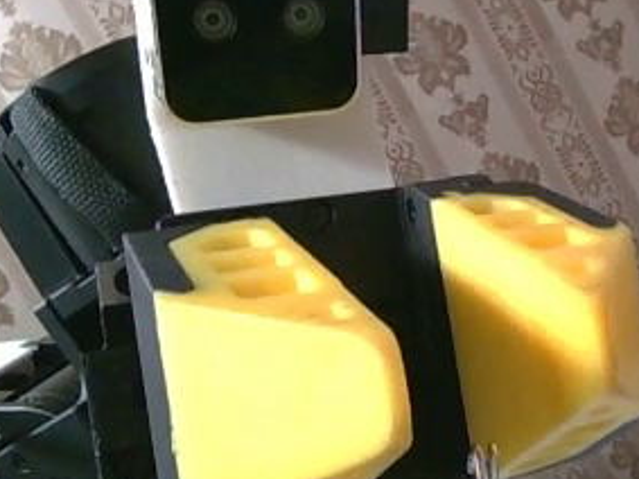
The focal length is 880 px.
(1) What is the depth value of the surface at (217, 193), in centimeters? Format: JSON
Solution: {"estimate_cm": 19.4}
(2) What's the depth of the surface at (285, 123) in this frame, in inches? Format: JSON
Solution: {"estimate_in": 7.7}
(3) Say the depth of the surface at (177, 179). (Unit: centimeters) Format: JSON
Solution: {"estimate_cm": 19.5}
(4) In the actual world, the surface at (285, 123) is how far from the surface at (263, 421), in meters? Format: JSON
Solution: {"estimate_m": 0.090}
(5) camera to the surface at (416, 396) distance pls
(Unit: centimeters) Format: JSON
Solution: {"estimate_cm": 18.9}
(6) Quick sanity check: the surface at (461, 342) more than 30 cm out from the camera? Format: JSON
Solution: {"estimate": false}
